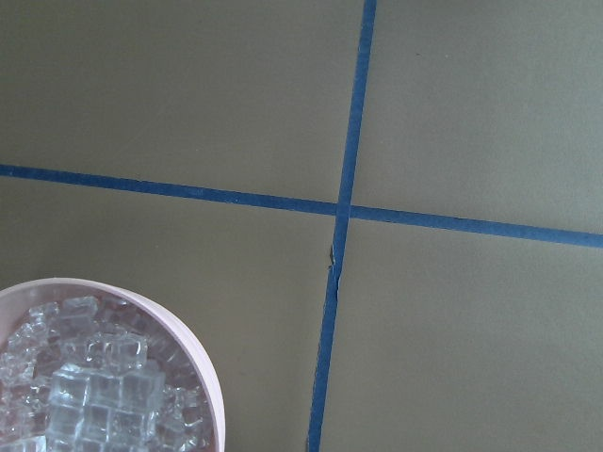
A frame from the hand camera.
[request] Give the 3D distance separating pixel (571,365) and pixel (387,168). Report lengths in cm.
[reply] Approximately 20.4 centimeters
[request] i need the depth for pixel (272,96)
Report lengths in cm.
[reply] Approximately 36.1 centimeters
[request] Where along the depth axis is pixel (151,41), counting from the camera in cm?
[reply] Approximately 37.4 centimeters
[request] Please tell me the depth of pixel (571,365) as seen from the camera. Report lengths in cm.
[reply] Approximately 32.8 centimeters
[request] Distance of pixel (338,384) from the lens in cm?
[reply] Approximately 34.3 centimeters
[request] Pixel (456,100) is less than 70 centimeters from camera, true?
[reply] Yes
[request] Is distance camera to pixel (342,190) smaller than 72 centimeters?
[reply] Yes
